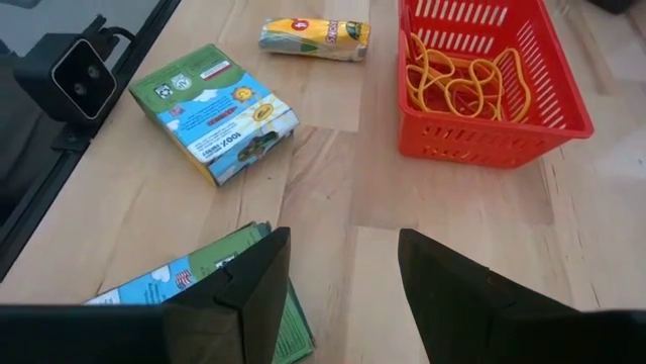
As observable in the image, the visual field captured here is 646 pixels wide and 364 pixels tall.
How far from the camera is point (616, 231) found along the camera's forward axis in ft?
0.723

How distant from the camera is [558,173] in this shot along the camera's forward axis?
0.798ft

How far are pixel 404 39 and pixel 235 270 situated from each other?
0.685 feet

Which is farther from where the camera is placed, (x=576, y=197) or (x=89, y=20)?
(x=89, y=20)

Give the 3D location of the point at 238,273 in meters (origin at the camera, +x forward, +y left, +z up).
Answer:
(0.071, 0.017, -0.019)

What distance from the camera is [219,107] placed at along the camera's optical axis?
227 mm

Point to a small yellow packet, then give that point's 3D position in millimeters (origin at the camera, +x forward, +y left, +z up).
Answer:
(315,36), at (278, 3, 125)

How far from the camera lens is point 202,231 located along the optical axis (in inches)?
8.22

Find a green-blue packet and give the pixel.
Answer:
[156,286]

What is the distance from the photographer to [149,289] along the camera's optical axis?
0.163m

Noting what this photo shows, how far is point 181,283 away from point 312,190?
101mm

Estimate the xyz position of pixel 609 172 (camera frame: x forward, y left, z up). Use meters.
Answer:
(0.246, -0.220, 0.009)

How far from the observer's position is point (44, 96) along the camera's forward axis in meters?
0.214

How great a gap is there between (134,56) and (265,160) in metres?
0.168

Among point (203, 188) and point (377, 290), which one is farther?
point (203, 188)

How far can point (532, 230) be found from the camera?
0.716 feet

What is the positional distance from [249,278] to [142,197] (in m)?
0.183

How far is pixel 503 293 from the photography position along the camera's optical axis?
6.3 centimetres
